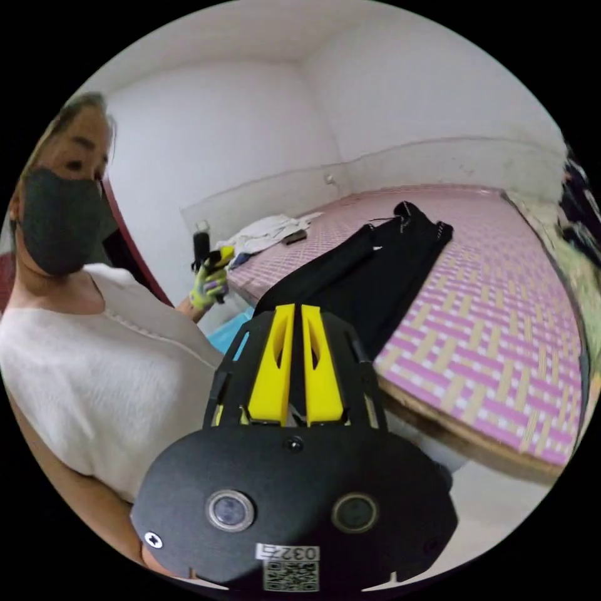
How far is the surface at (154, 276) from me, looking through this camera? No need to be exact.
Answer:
Roughly 1120 millimetres
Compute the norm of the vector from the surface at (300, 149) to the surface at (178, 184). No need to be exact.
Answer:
Roughly 1241 millimetres
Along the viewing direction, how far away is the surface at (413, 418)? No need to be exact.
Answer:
Roughly 155 millimetres
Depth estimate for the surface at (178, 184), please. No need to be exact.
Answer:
Roughly 992 millimetres
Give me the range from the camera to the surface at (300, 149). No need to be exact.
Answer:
Roughly 1397 millimetres
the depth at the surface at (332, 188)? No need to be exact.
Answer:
Roughly 1744 millimetres
